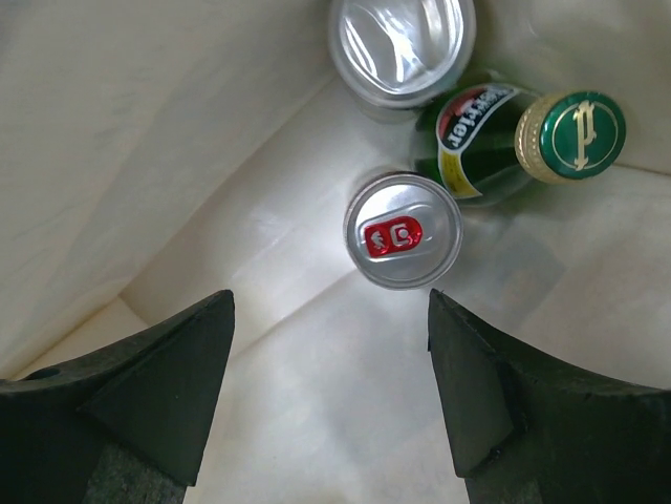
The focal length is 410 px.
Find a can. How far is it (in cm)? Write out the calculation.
Position in the image: (404, 228)
Edge pixels: (344, 231), (461, 231)
Size in the image = 461 - 344 = 117 px
Physical size ≈ 5.1 cm
Distance from the camera = focal length · physical size / size in the image = 410 · 5.1 / 117 = 17.9 cm
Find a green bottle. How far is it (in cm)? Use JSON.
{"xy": [488, 139], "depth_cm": 16.5}
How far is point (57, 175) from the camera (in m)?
0.124
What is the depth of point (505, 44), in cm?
18.7
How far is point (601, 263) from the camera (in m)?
0.140
